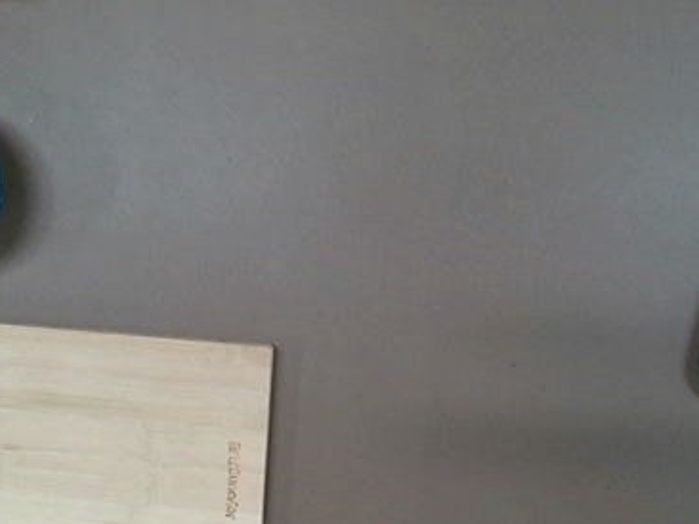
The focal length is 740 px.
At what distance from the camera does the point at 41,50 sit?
24.05 inches

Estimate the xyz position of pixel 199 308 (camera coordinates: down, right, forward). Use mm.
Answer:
(40, -126, 617)

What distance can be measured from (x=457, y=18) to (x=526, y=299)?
229 millimetres

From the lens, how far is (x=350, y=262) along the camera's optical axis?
61.4cm

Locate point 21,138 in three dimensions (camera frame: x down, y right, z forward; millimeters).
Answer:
(-101, -271, 614)

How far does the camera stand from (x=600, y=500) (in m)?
0.619

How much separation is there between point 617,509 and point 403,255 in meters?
0.284

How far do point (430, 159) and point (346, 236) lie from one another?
0.298 ft

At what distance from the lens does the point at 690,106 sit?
0.606m

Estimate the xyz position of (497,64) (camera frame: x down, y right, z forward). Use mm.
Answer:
(-154, 116, 606)

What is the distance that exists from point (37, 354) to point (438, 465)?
354 mm

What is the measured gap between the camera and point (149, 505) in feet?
2.023

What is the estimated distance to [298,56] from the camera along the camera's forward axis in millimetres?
608

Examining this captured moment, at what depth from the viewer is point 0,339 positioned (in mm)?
614

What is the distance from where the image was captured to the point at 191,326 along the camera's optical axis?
2.027ft

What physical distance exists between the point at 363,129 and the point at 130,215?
0.669 feet

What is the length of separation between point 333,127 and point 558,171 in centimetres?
18.4

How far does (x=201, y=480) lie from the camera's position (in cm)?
61.5
